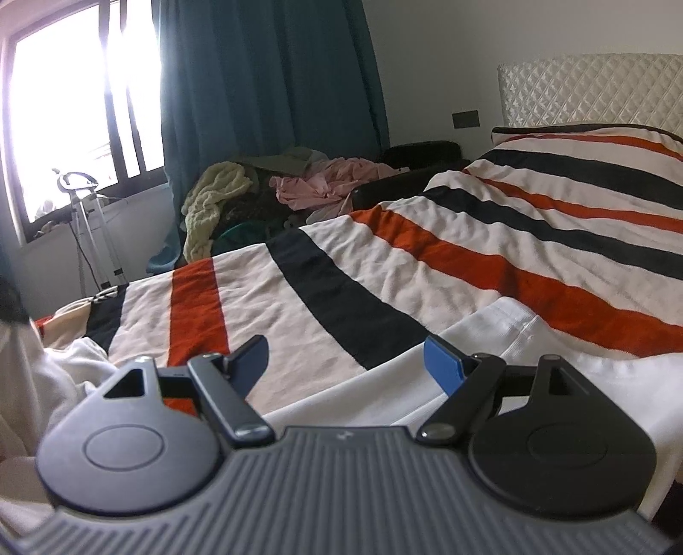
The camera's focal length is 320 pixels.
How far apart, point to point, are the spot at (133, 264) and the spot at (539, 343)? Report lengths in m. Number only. 1.766
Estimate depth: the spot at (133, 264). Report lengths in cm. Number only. 141.7
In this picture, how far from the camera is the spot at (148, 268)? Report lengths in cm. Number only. 129.1
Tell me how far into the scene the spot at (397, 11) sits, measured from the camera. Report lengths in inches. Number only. 57.7
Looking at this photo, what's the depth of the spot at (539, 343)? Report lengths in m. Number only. 0.238
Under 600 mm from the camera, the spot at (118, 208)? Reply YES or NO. NO
